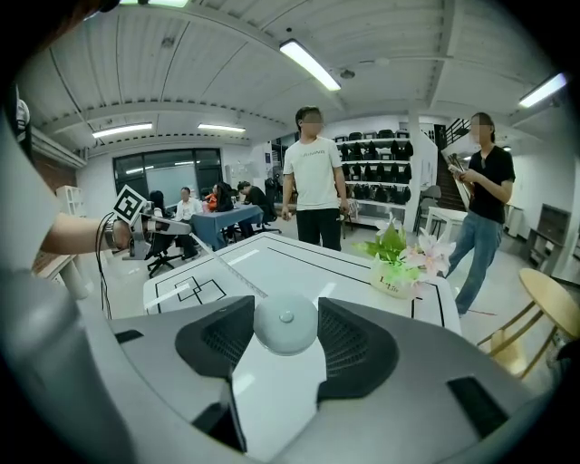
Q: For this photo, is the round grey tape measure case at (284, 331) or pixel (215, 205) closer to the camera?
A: the round grey tape measure case at (284, 331)
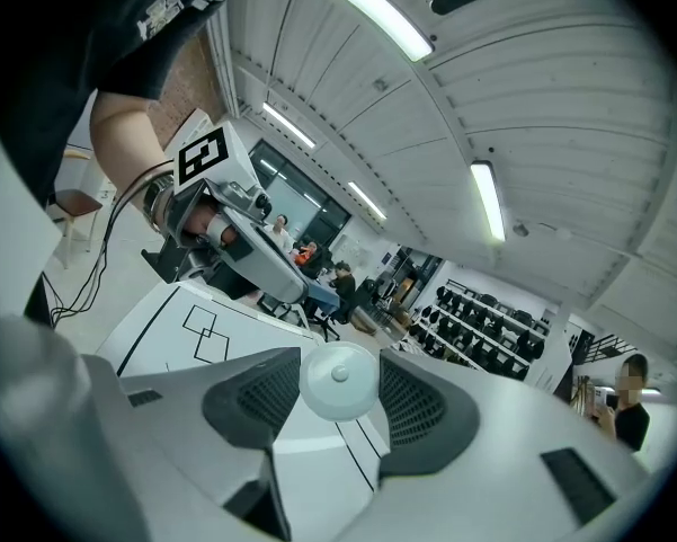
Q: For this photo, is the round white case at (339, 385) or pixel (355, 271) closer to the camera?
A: the round white case at (339, 385)
